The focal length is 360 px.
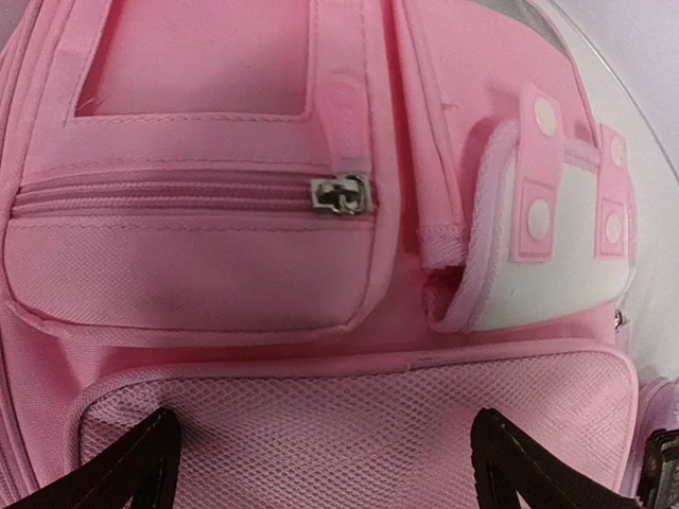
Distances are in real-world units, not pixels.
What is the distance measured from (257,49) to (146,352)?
0.368 ft

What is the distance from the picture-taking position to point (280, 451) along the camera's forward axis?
88mm

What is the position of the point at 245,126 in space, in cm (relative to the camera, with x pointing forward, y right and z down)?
(11.3, -2.8, -4.0)

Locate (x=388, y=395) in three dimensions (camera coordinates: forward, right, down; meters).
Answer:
(0.101, 0.017, 0.044)

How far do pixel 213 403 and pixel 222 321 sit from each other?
1.00 inches

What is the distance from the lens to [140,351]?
99 millimetres

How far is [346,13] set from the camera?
0.428 feet

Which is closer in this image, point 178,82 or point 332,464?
point 332,464

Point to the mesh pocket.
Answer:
(350, 424)

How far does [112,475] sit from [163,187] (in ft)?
0.27

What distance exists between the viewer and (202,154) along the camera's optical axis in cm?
10.7

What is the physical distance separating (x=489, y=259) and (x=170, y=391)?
0.11 metres

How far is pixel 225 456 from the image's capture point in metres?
0.09

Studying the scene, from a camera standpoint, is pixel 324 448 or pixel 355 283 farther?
pixel 355 283

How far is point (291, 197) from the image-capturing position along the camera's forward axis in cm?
11.3

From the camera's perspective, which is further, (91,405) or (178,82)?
(178,82)

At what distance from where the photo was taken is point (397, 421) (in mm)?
99

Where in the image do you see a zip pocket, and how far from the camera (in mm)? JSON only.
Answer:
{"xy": [191, 255], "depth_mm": 104}

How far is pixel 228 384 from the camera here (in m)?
0.09
